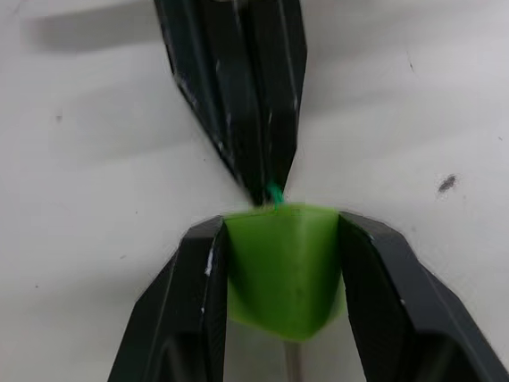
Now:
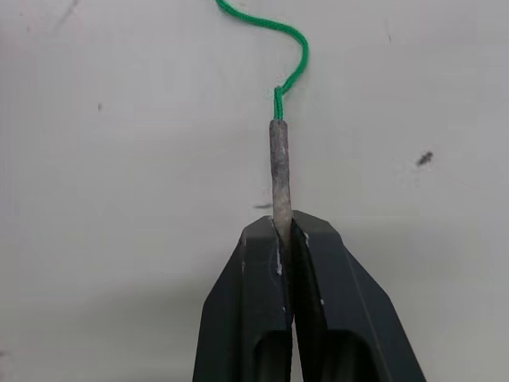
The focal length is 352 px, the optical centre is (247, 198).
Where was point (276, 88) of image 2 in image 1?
moved
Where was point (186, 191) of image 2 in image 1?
[169, 219]
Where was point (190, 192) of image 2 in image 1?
[174, 220]
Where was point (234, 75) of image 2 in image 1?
hidden
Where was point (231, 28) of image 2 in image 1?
hidden
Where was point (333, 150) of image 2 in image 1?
[341, 171]
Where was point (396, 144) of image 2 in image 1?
[412, 164]
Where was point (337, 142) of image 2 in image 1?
[345, 162]
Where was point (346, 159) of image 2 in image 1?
[356, 182]
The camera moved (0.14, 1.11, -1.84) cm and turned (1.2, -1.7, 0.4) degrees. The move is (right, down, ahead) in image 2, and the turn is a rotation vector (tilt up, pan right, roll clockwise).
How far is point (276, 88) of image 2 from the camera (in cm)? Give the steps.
Match in image 1: it moved, so can't triangulate
Estimated depth ≈ 12.8 cm
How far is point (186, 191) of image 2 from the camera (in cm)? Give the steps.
Match in image 1: (169, 219)
Lens distortion: small
Without the rotation = (169, 219) rotated by (-1.2, 1.7, -0.4) degrees = (180, 227)
Shift in y = 227 - 191 = 36 px
Pixels from centre = 227 - 198 = 29 px
Depth = (focal length · move down - pixels from centre · move ahead) / shift = (352 · 1.11 - 29 · (-1.84)) / 36 = (390.72 - (-53.36)) / 36 = 444.08 / 36 = 12.3 cm
